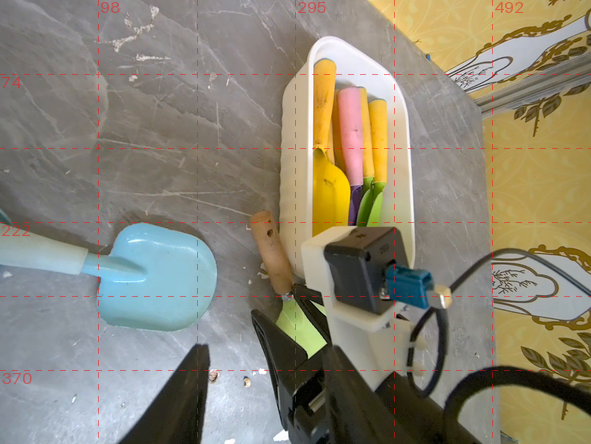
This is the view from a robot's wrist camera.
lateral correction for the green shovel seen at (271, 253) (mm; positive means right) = 10
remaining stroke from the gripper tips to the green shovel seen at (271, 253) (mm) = 136
